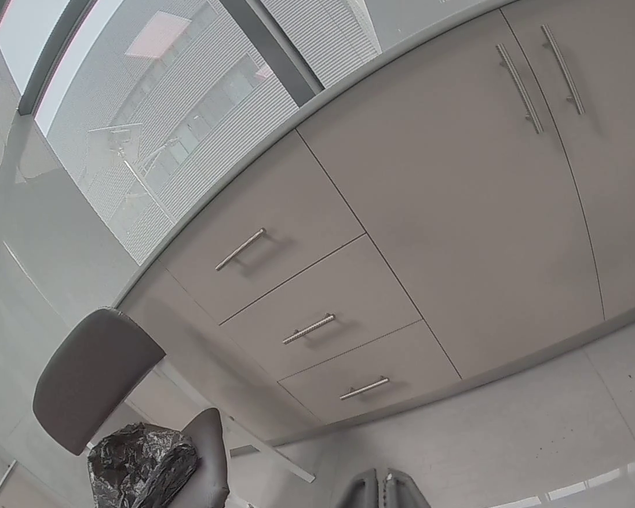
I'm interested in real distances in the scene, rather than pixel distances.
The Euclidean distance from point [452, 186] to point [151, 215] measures 1236 mm.
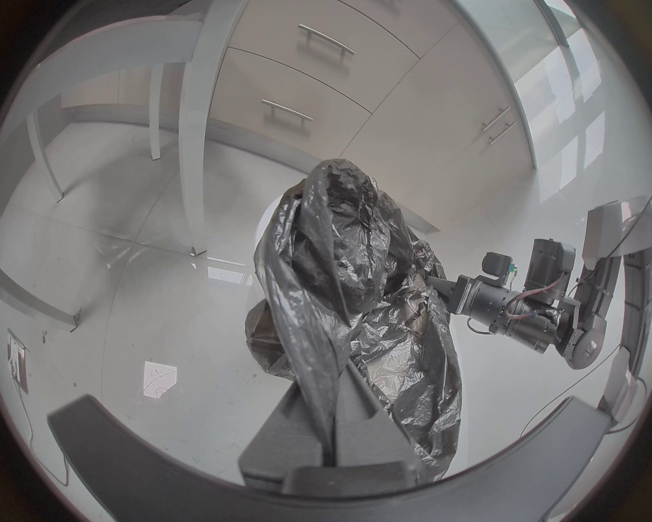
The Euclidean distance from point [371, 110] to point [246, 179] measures 445 mm.
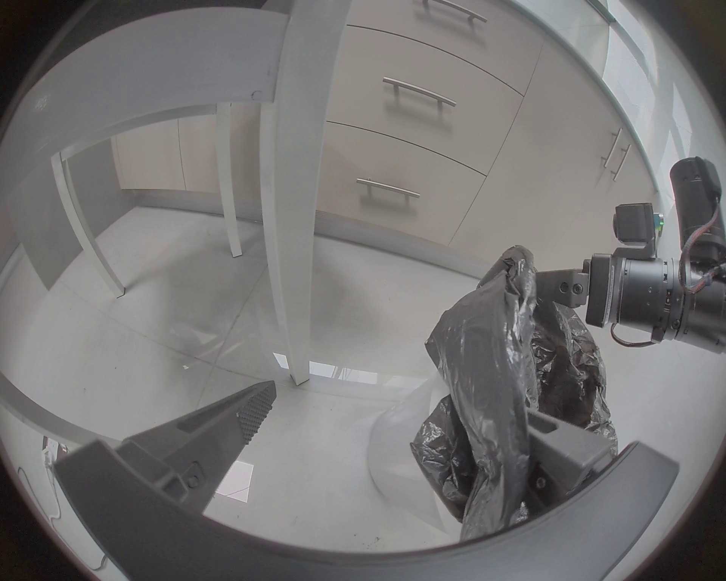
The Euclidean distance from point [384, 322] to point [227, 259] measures 434 mm.
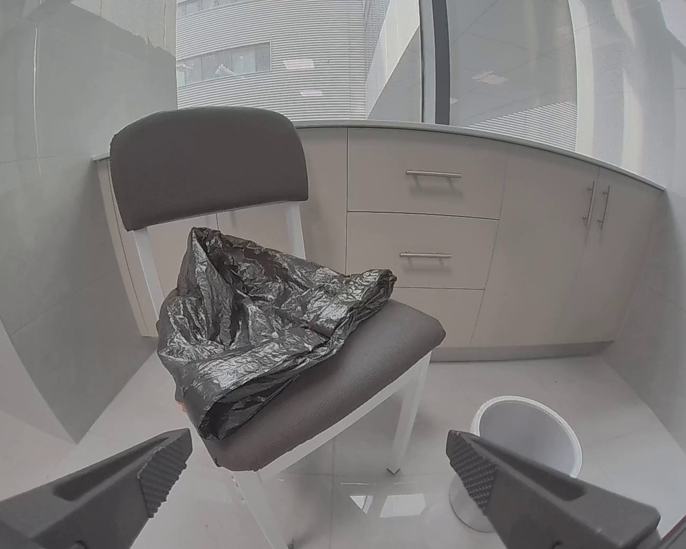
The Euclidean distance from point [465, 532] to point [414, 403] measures 351 mm.
